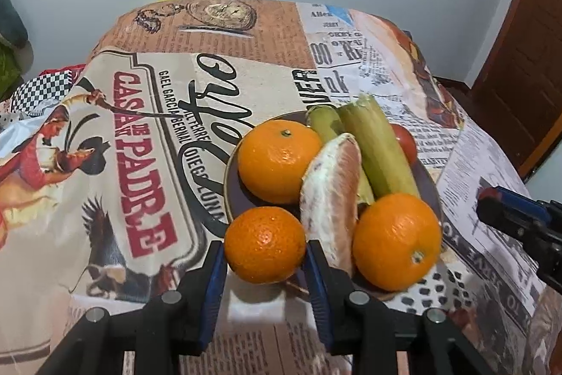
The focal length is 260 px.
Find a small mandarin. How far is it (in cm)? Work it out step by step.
Location: (264, 244)
Endpoints: (223, 245), (305, 245)
Apparent size = 305 - 223 = 82 px
True size ≈ 3.6 cm
Distance = focal length · true size / apparent size = 260 · 3.6 / 82 = 11.4 cm
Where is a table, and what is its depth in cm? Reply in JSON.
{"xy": [52, 247], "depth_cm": 15.1}
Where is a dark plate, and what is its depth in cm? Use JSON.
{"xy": [238, 199], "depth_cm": 19.7}
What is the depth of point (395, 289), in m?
0.146
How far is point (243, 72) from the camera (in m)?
0.350
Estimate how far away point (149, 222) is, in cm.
18.5
